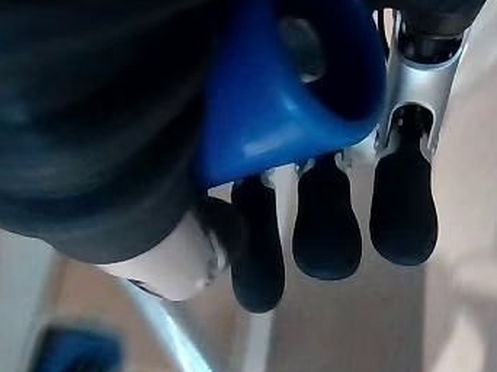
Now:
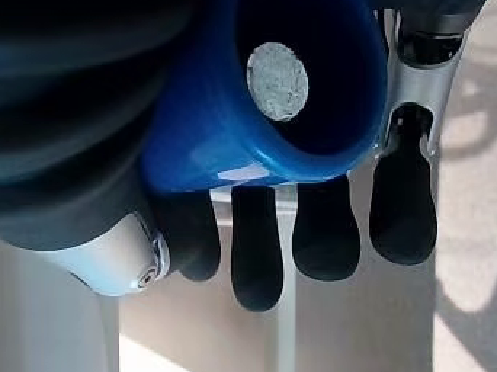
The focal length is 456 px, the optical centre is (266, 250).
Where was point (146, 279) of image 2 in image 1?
on the gripper
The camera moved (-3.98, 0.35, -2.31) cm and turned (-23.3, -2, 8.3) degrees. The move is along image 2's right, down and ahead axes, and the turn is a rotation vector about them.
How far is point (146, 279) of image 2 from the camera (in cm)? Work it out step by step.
Match in image 1: it moves with the camera, so can't triangulate
Depth by eye ≈ 10.7 cm
